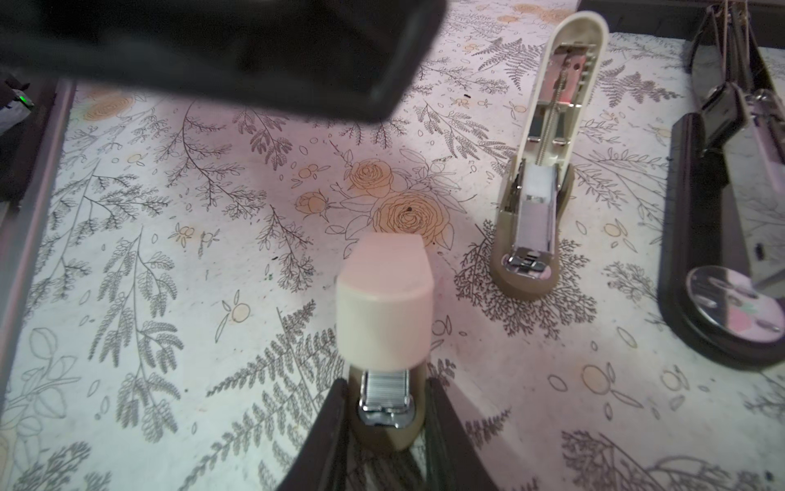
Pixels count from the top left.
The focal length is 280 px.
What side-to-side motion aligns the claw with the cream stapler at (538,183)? 2.9 inches to the right, approximately.
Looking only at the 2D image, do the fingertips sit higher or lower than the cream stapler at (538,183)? The fingertips are lower in the 2D image.
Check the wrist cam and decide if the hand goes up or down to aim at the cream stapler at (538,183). Up, in the camera frame.
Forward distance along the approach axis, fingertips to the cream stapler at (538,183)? Around 2.5 inches forward.
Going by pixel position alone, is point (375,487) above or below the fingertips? In the picture, point (375,487) is below the fingertips.
